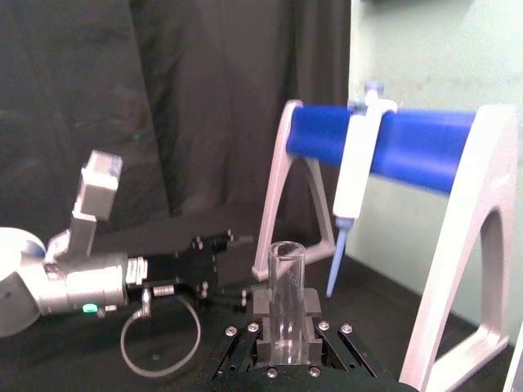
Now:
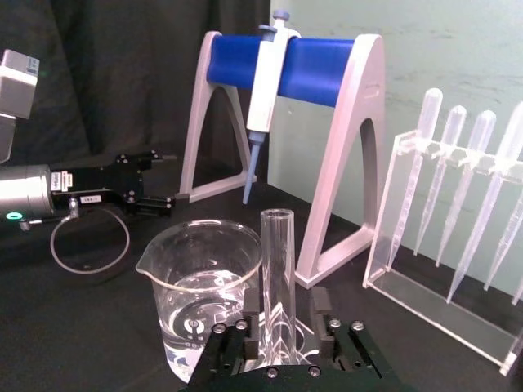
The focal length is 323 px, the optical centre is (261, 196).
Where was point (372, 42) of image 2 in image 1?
[502, 120]
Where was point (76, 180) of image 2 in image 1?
[150, 269]
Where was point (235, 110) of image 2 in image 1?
[314, 175]
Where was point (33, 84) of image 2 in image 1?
[114, 188]
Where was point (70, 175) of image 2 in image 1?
[146, 264]
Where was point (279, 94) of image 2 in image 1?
[371, 171]
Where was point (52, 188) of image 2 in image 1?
[127, 279]
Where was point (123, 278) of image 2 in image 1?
[192, 376]
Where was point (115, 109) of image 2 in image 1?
[195, 173]
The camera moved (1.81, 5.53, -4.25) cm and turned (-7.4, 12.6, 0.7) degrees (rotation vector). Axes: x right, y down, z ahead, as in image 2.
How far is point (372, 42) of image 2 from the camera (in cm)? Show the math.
Same point in image 1: (502, 120)
Lens distortion: small
Without the rotation = (502, 120) rotated by (7.4, -12.6, -0.7) degrees = (411, 85)
Shift in y = 85 - 42 = 43 px
Pixels from centre = 85 - 196 = -111 px
Depth = (focal length * move down - pixels from centre * move ahead) / shift = (323 * 5.53 - (-111) * (-4.25)) / 43 = (1786.19 - 471.75) / 43 = 1314.44 / 43 = 30.6 cm
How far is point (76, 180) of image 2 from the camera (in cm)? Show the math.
Same point in image 1: (150, 269)
Lens distortion: small
Without the rotation = (150, 269) rotated by (7.4, -12.6, -0.7) degrees = (67, 233)
Shift in y = 233 - 180 = 53 px
Pixels from centre = 233 - 196 = 37 px
Depth = (focal length * move down - pixels from centre * move ahead) / shift = (323 * 5.53 - 37 * (-4.25)) / 53 = (1786.19 - (-157.25)) / 53 = 1943.44 / 53 = 36.7 cm
